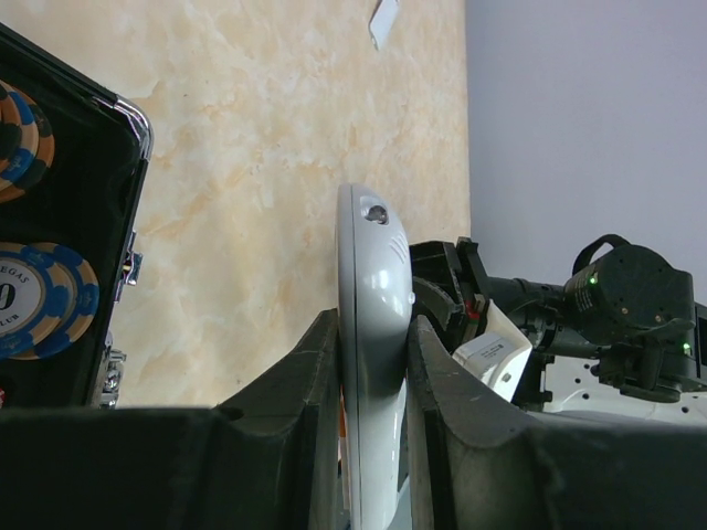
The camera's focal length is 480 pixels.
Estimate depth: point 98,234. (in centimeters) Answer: About 17.0 centimetres from the camera.
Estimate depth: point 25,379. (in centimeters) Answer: About 15.9 centimetres from the camera.
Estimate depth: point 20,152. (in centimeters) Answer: About 14.5 centimetres from the camera.
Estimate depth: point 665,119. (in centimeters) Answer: About 70.8 centimetres from the camera.
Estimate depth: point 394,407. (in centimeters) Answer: About 13.5 centimetres from the camera.
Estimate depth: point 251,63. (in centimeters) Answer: About 29.5 centimetres from the camera.
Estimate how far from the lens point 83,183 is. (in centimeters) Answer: Maybe 16.9 centimetres.
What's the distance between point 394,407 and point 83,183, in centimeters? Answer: I'd say 13.1 centimetres.
